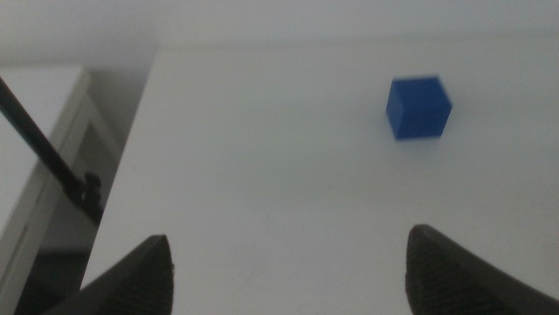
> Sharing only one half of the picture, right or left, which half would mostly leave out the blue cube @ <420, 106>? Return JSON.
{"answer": "left"}
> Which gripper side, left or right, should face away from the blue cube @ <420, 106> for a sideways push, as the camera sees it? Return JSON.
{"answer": "left"}
